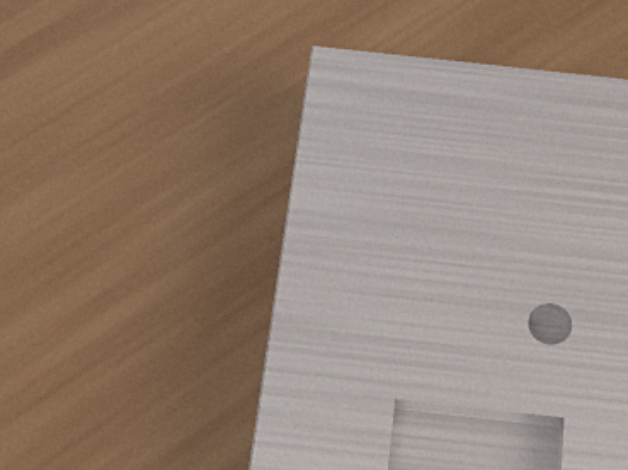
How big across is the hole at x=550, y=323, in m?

0.009

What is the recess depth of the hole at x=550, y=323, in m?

0.009

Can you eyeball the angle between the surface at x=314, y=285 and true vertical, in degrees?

90

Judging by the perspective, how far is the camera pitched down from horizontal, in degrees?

65

